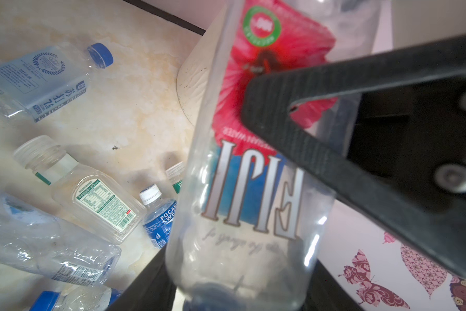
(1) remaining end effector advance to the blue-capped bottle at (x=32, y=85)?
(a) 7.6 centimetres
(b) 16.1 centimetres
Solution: (b) 16.1 centimetres
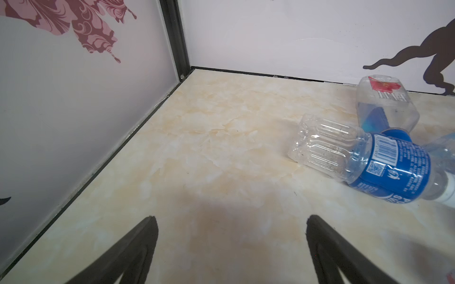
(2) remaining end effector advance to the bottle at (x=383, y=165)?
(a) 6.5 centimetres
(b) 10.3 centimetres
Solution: (a) 6.5 centimetres
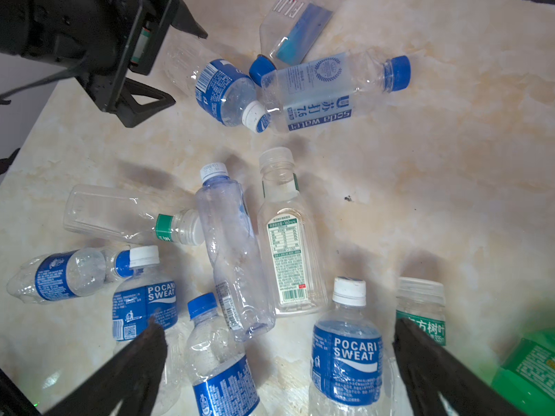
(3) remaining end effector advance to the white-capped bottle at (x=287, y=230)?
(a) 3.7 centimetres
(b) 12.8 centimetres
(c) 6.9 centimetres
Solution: (b) 12.8 centimetres
